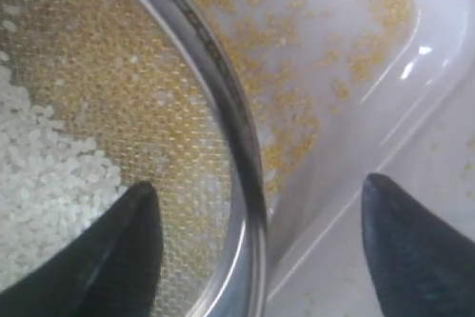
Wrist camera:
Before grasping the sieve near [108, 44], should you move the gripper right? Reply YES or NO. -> NO
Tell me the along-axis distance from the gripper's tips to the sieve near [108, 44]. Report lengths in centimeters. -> 5.0
